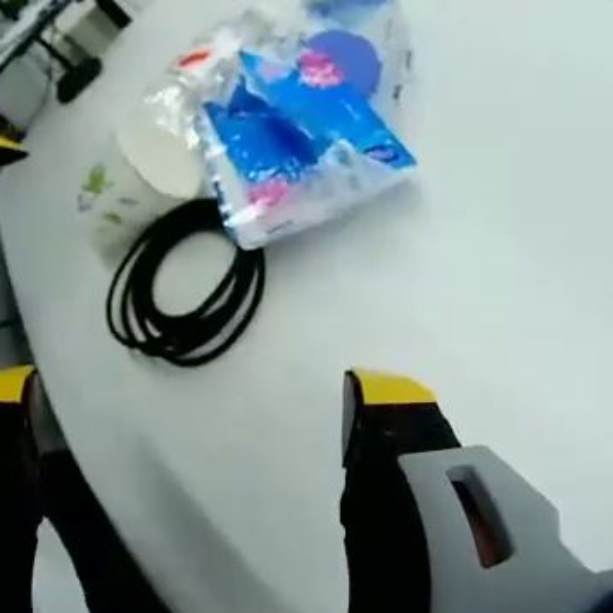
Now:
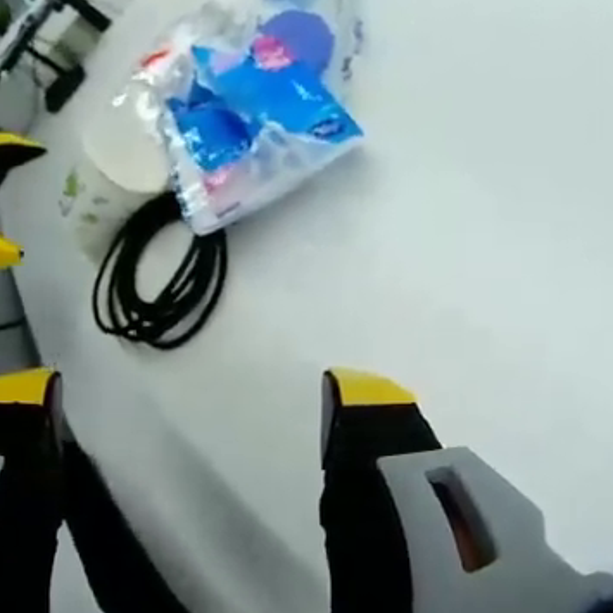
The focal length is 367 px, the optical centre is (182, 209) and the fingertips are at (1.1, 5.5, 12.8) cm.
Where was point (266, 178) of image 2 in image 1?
[325, 197]
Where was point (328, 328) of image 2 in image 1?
[368, 357]
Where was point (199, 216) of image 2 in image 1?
[245, 229]
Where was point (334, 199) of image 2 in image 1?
[381, 226]
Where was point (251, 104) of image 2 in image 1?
[303, 118]
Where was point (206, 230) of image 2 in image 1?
[252, 245]
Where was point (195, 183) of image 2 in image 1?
[240, 195]
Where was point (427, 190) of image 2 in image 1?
[474, 227]
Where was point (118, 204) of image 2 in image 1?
[146, 206]
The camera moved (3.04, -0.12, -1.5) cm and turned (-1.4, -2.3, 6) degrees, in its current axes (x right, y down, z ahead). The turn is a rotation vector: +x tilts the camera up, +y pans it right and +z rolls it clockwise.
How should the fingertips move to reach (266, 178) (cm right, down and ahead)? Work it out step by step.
In image 1: (325, 197)
Lens distortion: too large to triangulate
Depth by eye ≈ 17.0 cm
Right of the camera = (x - centre x) * depth / focal length = (266 - 182) * 17.0 / 367 = 3.9 cm
Down from the camera = (y - centre y) * depth / focal length = (178 - 209) * 17.0 / 367 = -1.4 cm
From the fingertips = (right, down, depth) - fingertips = (3.9, -1.4, 17.0) - (1.1, 5.5, 12.8) = (2.8, -6.9, 4.2) cm
Between the fingers? no
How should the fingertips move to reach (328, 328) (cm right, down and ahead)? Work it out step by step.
In image 1: (368, 357)
Lens distortion: too large to triangulate
Depth by eye ≈ 15.8 cm
Right of the camera ≈ 7.0 cm
Down from the camera ≈ 5.7 cm
From the fingertips = (right, down, depth) - fingertips = (7.0, 5.7, 15.8) - (1.1, 5.5, 12.8) = (5.9, 0.2, 3.0) cm
Between the fingers? no
